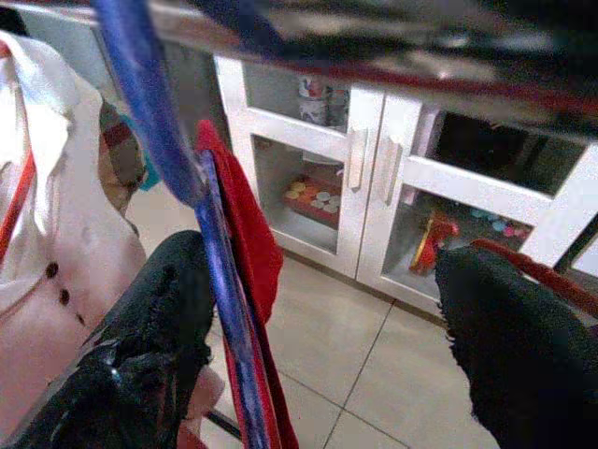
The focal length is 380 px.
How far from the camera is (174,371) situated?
0.07 metres

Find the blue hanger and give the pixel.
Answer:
(158, 141)

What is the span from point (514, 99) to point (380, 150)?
66.0cm

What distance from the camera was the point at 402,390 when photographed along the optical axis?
2.899 ft

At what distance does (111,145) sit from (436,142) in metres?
0.56

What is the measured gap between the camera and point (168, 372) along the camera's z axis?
0.06 m

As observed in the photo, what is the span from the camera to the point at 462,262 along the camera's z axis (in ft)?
0.30

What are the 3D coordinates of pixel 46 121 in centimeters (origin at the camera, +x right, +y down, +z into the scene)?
(-18.1, -7.1, 27.1)

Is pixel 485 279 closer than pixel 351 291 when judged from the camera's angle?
Yes

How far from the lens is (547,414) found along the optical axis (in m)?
0.06

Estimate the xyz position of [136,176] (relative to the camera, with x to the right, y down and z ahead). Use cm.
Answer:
(-14.8, -4.1, 34.7)

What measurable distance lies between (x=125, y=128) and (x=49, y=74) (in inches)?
2.77

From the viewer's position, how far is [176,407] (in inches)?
2.60

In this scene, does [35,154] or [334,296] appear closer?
[35,154]

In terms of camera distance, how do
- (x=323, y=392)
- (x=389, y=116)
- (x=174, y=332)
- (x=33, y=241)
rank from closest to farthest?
(x=174, y=332) < (x=33, y=241) < (x=389, y=116) < (x=323, y=392)

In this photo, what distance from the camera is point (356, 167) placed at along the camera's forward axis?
0.75 meters

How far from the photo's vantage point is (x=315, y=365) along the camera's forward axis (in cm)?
93.3

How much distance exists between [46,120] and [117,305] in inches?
10.43
